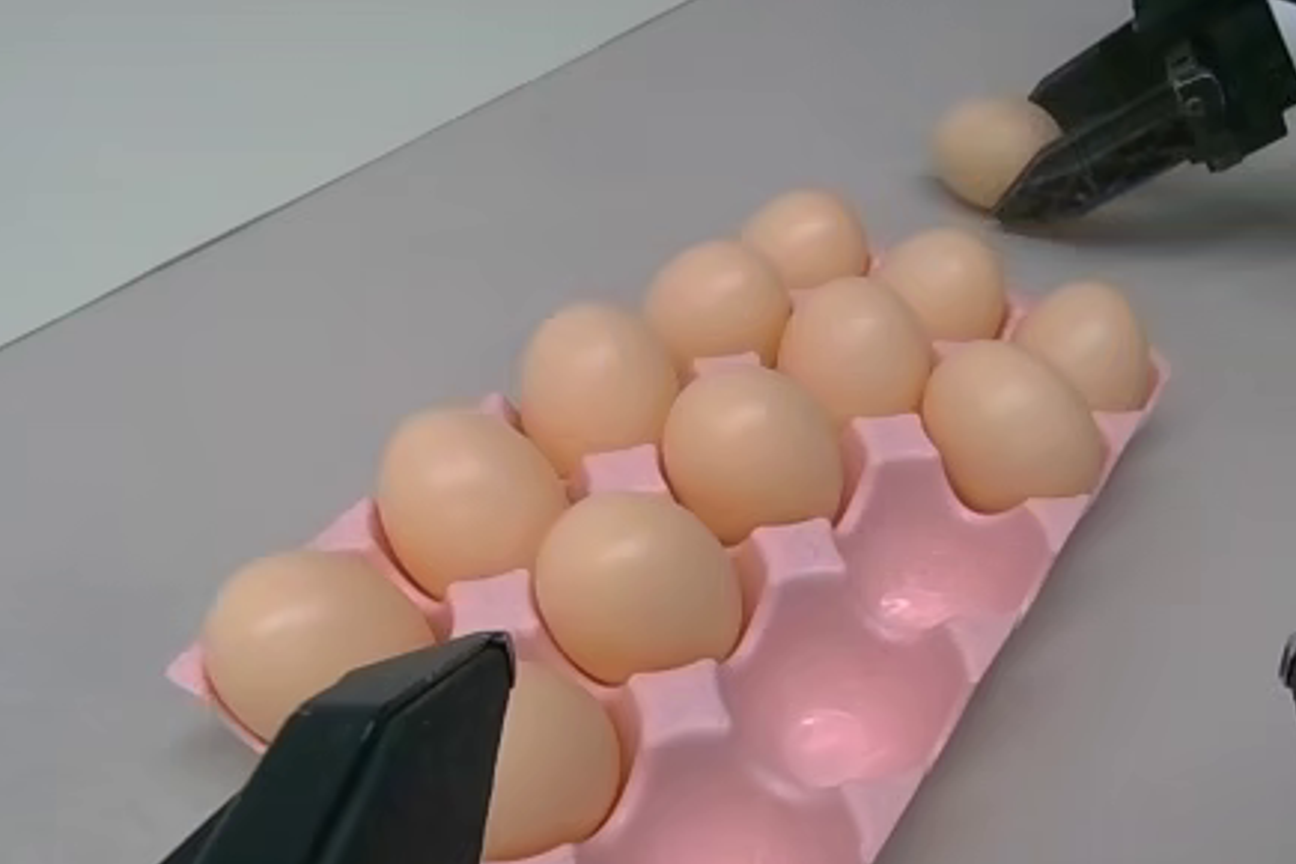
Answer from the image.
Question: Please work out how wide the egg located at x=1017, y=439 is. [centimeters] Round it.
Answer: 4cm

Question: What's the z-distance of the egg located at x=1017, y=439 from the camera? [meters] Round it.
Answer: 0.26m

